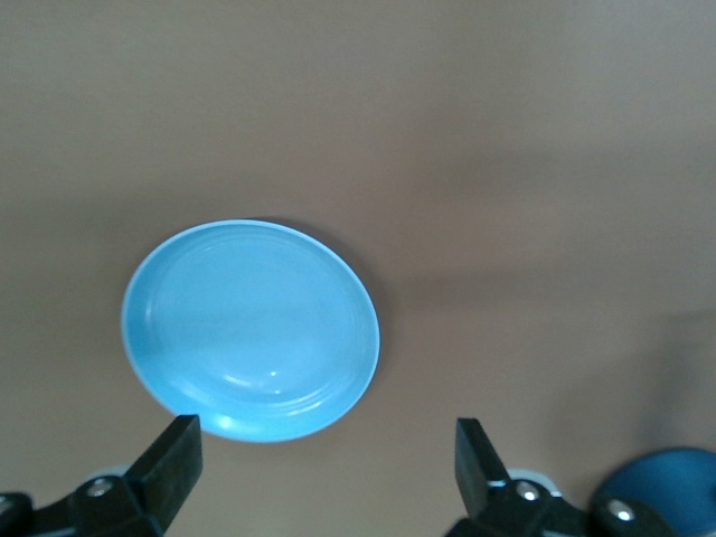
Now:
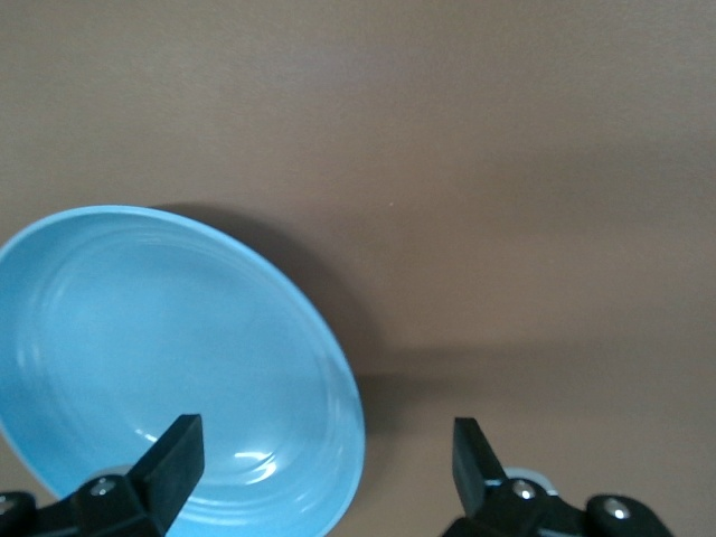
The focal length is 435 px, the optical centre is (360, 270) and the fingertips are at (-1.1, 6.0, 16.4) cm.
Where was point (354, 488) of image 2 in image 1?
[372, 374]
